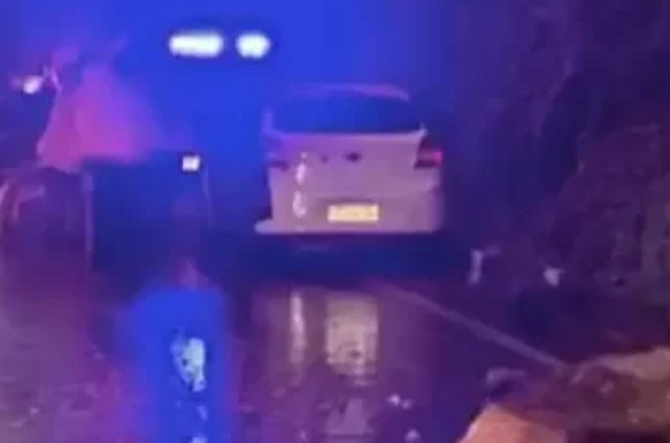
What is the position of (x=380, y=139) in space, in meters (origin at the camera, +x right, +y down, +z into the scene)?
(0.38, -0.69, 20.73)

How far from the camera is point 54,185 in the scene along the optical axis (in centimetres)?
2527

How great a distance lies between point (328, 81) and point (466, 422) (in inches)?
337

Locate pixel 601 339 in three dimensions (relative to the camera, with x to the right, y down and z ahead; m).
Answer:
(1.87, 0.83, 17.23)

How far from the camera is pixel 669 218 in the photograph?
20.5 metres

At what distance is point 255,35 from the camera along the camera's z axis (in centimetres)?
2297

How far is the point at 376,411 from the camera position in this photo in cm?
1414

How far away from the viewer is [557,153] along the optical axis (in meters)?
25.9

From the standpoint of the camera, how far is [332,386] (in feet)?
49.3

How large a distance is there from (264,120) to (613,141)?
4.46 meters

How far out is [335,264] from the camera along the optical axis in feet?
72.8

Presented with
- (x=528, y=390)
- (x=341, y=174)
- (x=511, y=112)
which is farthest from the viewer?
(x=511, y=112)

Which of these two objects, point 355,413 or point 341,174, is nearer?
point 355,413

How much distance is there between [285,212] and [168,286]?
4.11 feet

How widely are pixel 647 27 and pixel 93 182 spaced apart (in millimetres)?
5411

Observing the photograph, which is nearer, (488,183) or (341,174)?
(341,174)

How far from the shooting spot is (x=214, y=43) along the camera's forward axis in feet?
74.4

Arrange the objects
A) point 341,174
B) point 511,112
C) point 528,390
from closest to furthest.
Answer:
point 528,390, point 341,174, point 511,112

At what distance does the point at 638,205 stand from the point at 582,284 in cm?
143

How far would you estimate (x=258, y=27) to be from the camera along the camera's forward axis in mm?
23423

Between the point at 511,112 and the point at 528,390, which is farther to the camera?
the point at 511,112

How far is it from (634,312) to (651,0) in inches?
192

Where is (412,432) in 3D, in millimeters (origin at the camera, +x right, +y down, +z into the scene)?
(427, 1156, 13425)
